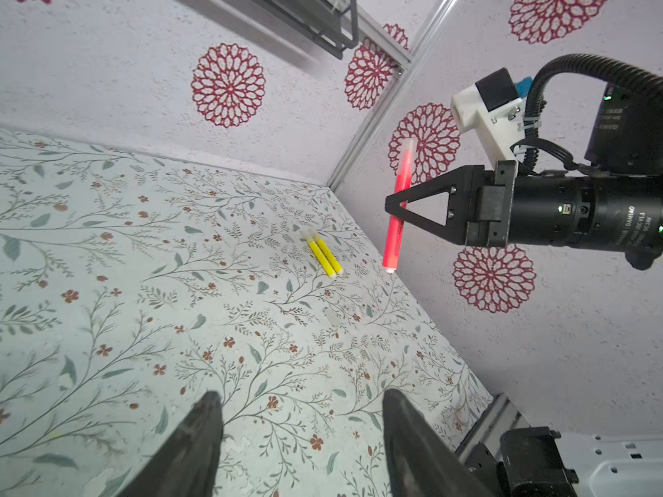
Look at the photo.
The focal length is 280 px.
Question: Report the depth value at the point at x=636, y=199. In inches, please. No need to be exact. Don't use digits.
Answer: Nine inches

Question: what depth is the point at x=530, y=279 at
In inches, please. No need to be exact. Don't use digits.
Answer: Twenty-six inches

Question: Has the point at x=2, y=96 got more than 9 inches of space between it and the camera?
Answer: Yes

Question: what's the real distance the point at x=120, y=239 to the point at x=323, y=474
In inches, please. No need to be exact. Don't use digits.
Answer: Sixteen inches

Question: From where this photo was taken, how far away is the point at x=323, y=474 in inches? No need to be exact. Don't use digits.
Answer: Fourteen inches

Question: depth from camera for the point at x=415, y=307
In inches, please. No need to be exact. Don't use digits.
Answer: Twenty-nine inches

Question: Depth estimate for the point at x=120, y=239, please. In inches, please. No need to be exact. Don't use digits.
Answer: Fifteen inches

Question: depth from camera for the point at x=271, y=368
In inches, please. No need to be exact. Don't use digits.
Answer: Sixteen inches

